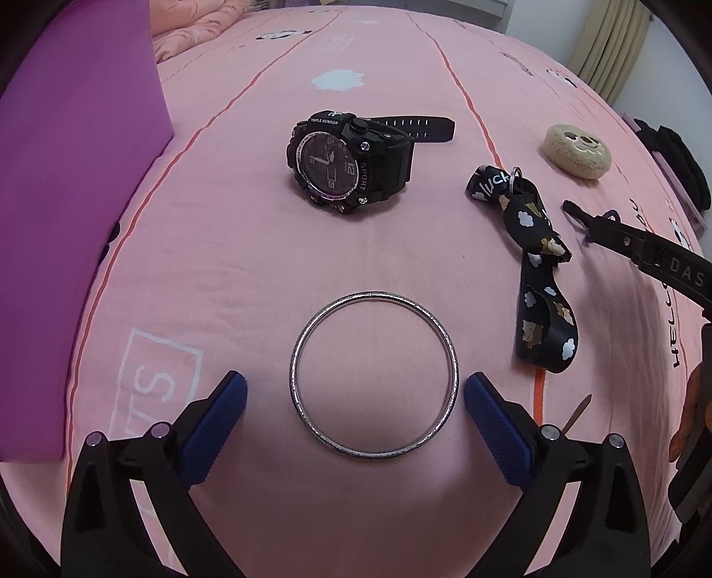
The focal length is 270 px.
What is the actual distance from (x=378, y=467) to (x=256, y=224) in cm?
13.0

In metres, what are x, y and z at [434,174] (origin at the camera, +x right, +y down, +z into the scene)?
(0.050, -0.080, 0.158)

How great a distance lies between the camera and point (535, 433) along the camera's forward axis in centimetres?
6.5

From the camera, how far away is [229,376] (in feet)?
0.315

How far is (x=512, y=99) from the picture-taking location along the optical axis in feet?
0.800

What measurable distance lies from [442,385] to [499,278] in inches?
2.52

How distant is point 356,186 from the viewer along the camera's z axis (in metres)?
0.122

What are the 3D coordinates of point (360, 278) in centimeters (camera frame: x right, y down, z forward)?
(0.2, -0.9, 12.5)

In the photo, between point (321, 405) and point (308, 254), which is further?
point (308, 254)

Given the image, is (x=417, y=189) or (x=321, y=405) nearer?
(x=321, y=405)

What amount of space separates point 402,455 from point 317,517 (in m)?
0.043

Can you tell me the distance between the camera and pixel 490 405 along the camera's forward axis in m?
0.085

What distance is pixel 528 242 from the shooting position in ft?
0.391

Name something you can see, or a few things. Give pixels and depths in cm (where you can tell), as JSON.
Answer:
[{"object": "pink sheet", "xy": [248, 249], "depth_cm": 12.8}, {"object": "chunky black watch", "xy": [352, 162], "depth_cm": 11.3}, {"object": "thin silver bangle", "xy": [374, 375]}]

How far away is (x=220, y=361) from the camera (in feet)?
0.344

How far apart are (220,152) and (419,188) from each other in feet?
0.477

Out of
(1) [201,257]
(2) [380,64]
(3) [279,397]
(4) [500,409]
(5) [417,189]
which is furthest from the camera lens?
(2) [380,64]

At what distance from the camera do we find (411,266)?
12.9 centimetres
